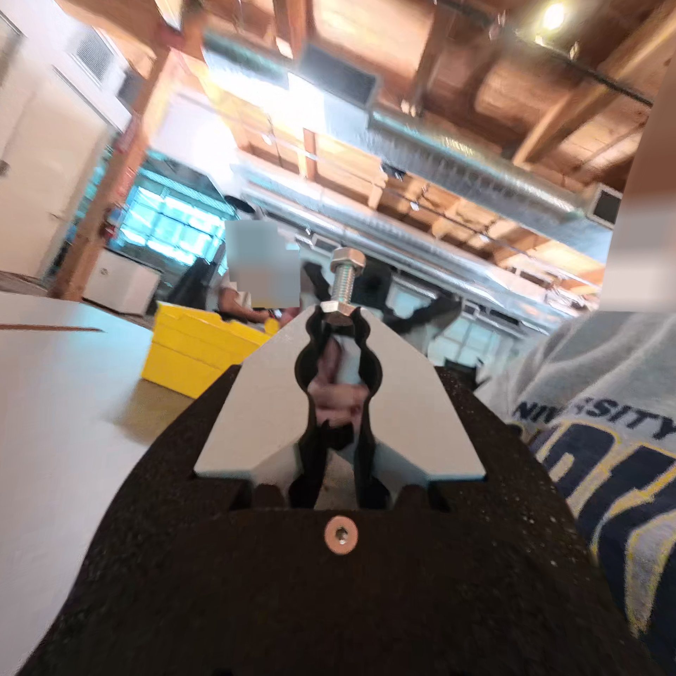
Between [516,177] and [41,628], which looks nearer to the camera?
[41,628]

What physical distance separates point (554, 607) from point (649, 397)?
11.08 inches

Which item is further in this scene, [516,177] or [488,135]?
[488,135]

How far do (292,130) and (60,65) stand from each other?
2604 millimetres

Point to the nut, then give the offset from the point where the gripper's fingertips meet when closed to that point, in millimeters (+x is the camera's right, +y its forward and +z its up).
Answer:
(348, 257), offset (5, -18, 23)

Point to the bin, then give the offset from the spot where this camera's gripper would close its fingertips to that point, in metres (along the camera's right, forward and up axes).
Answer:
(197, 347), offset (-0.181, 0.214, -0.028)

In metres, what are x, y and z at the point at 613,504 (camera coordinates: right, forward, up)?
(0.186, 0.192, -0.113)

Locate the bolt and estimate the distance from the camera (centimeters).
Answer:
(343,283), 13.5 centimeters

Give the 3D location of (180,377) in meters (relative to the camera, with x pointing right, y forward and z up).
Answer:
(-0.206, 0.371, -0.052)

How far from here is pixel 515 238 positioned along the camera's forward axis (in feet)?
14.282

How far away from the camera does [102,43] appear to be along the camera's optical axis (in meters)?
3.386

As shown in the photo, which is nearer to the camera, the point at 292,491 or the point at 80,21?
the point at 292,491

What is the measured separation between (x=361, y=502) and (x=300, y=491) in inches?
2.63

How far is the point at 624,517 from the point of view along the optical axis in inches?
7.24

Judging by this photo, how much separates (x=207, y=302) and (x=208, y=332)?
180.4 centimetres

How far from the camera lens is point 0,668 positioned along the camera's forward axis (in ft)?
0.310

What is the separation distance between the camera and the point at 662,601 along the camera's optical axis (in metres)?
0.152

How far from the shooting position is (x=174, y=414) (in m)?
0.314

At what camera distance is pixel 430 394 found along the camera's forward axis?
8.4cm

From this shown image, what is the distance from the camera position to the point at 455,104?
9.239ft
